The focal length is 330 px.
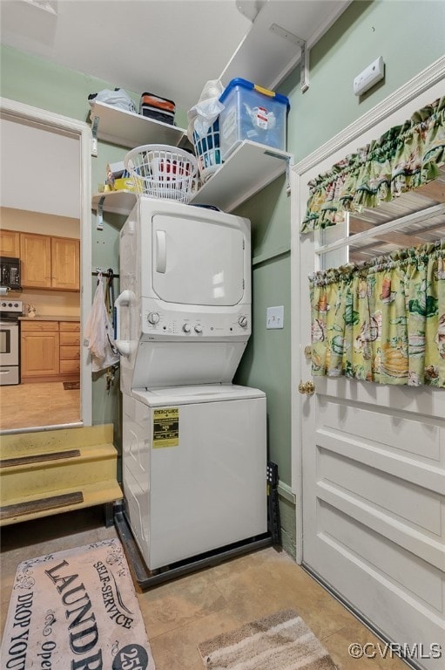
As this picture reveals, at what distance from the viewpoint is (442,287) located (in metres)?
1.01

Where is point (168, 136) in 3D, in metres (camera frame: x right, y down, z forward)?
(-0.39, -1.44, 2.38)

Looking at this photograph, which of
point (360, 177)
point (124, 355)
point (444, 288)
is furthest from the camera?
point (124, 355)

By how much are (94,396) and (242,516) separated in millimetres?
1253

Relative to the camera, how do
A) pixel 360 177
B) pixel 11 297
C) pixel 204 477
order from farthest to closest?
pixel 11 297
pixel 204 477
pixel 360 177

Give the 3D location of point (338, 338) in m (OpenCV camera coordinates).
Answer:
(0.48, 0.02, 1.37)

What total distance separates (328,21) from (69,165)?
9.54 feet

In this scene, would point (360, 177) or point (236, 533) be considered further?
point (236, 533)

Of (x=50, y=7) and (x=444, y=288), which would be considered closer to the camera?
(x=444, y=288)

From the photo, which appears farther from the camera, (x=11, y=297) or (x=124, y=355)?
(x=11, y=297)

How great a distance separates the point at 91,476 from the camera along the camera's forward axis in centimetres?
209

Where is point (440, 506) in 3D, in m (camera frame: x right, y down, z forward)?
(0.69, 0.54, 1.03)

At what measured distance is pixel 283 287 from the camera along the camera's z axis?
1.77m

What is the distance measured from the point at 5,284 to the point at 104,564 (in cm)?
460

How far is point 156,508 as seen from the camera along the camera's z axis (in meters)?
1.49

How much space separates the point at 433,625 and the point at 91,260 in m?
2.45

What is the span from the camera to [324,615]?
130 centimetres

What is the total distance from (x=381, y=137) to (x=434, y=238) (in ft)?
1.37

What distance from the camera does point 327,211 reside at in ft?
4.61

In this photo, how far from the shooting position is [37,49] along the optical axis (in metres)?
2.06

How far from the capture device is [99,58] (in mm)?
2111

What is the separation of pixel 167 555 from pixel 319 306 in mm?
1329

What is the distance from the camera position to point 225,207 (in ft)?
7.41
